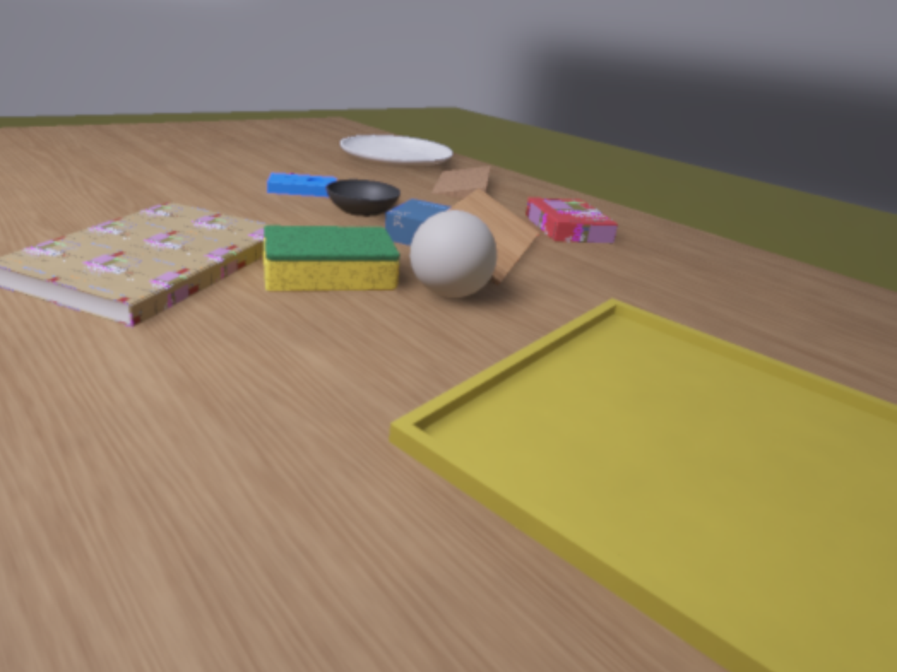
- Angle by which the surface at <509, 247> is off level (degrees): 26
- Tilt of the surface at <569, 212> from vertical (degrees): 90
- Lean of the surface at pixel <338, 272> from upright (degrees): 1
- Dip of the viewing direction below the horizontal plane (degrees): 28
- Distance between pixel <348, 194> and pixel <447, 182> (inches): 6.6
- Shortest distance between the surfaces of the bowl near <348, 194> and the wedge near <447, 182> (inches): 3.4
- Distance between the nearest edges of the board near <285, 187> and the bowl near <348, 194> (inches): 0.6
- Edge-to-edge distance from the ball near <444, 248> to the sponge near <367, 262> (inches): 0.3
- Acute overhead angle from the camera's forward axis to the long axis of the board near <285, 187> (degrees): 79
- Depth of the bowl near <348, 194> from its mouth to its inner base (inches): 0.7
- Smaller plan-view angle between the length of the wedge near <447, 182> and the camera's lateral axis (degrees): 84
